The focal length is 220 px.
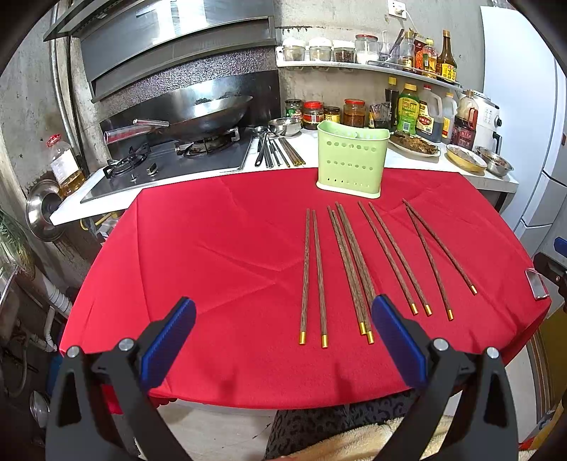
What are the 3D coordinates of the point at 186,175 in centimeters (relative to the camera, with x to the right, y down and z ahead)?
(-27.5, -18.2, 56.3)

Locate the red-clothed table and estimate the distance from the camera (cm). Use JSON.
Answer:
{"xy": [212, 255], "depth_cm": 34.3}

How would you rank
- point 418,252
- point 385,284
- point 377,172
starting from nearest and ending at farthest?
point 385,284, point 418,252, point 377,172

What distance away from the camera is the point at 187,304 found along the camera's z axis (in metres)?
0.100

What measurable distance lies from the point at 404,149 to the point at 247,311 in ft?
2.210

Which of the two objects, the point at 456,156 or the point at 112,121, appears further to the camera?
the point at 112,121

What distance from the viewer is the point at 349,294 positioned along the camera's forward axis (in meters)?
0.276

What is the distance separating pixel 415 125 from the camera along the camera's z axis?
2.462ft

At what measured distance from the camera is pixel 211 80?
2.259ft

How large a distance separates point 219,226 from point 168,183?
29.5cm

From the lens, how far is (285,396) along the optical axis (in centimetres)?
18.9

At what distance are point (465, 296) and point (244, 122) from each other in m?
0.949

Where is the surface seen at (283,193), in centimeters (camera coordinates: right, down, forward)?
(0.1, -9.5, 45.6)

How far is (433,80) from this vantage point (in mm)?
537

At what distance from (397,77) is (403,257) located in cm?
84.0

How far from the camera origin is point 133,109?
71.4 cm

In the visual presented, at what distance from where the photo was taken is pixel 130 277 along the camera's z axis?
31.4 centimetres
